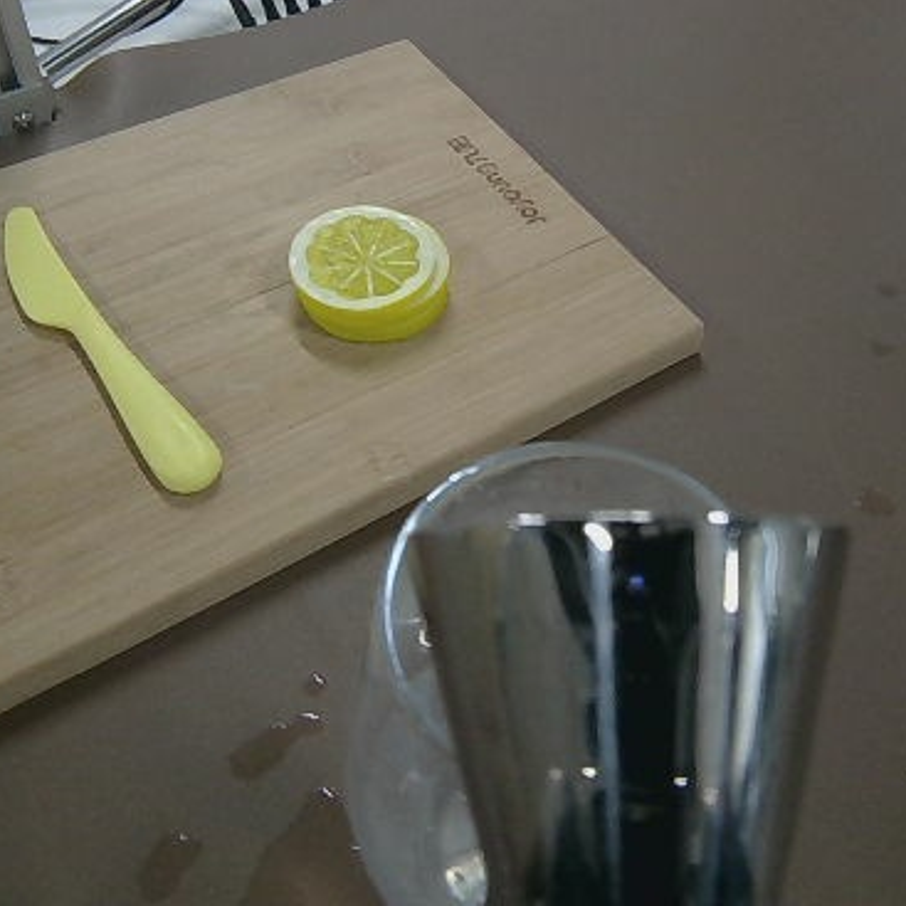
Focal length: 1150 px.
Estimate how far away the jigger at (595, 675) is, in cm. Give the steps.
Real size ≈ 3.9 cm
Opposite edges: (438, 675), (818, 675)
Size in pixels = 818 - 438 = 380 px
Depth = focal length · real size / size in pixels = 1150 · 3.9 / 380 = 11.8 cm
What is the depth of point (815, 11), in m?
0.67
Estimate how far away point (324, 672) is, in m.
0.37
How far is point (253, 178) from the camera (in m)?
0.51
